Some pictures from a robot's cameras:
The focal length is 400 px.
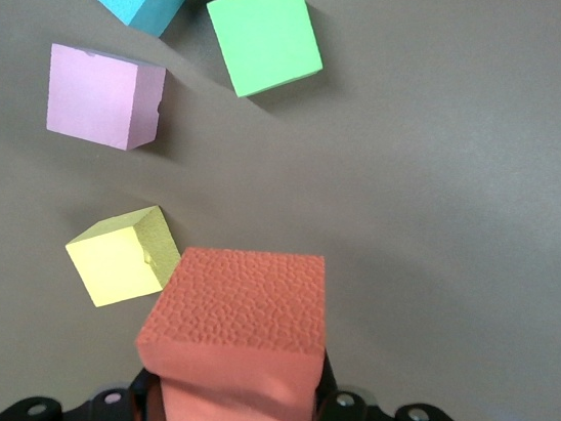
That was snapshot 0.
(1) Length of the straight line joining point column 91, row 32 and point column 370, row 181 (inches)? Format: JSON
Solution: {"value_in": 10.2}
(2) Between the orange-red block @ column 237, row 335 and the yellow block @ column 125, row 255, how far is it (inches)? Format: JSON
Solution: {"value_in": 8.8}
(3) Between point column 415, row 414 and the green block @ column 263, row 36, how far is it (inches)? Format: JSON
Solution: {"value_in": 9.1}
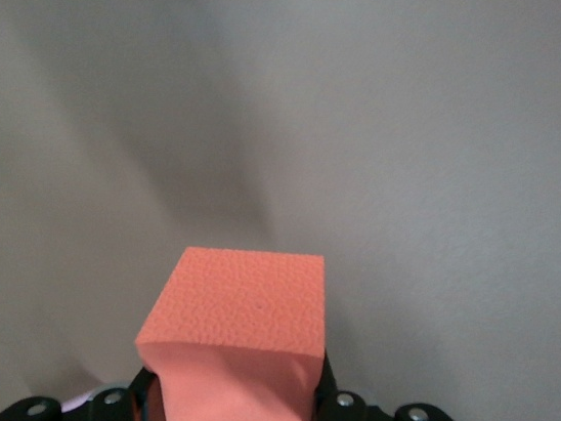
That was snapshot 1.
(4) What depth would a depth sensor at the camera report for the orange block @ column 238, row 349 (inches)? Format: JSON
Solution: {"value_in": 4.5}
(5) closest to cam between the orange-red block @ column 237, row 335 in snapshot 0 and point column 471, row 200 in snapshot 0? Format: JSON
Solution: {"value": "orange-red block @ column 237, row 335 in snapshot 0"}
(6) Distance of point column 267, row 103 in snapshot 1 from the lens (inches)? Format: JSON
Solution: {"value_in": 10.5}
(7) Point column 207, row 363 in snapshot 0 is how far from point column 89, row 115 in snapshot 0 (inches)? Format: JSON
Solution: {"value_in": 9.0}
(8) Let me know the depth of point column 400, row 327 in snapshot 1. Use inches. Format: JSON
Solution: {"value_in": 11.5}
